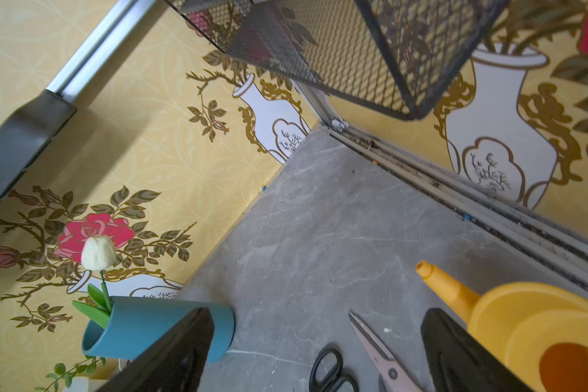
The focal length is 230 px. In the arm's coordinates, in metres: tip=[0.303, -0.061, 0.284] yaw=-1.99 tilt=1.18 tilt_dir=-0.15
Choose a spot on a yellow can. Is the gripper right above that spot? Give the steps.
Yellow can: at (543, 319)
Where the gripper would land: (432, 354)
Gap right in the picture ≈ 0.099 m
Gap up in the picture ≈ 0.013 m
Picture right, in the arm's axes = (cos(yaw), sin(yaw)) = (cos(-1.99), sin(-1.99)) = (-0.407, -0.913)
Picture up, in the arm's axes = (-sin(yaw), cos(yaw)) = (0.913, -0.407)
Move = gap right × picture right + gap up × picture up = 0.099 × (-0.407, -0.913) + 0.013 × (0.913, -0.407) = (-0.028, -0.096) m
New position = tip + move = (0.303, -0.061) + (-0.028, -0.096) = (0.275, -0.157) m
Distance to move = √((-0.028)² + (-0.096)²) = 0.100 m
Lined up (within 0.02 m)? 0.100 ≥ 0.02, so no
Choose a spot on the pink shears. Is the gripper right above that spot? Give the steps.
Pink shears: at (377, 348)
Where the gripper would land: (432, 354)
Gap right in the picture ≈ -0.067 m
Gap up in the picture ≈ 0.007 m
Picture right, in the arm's axes = (cos(yaw), sin(yaw)) = (cos(-1.99), sin(-1.99)) = (-0.407, -0.913)
Picture up, in the arm's axes = (-sin(yaw), cos(yaw)) = (0.913, -0.407)
Move = gap right × picture right + gap up × picture up = -0.067 × (-0.407, -0.913) + 0.007 × (0.913, -0.407) = (0.034, 0.058) m
New position = tip + move = (0.303, -0.061) + (0.034, 0.058) = (0.337, -0.003) m
Distance to move = √(0.034² + 0.058²) = 0.067 m
Lined up (within 0.02 m)? 0.067 ≥ 0.02, so no
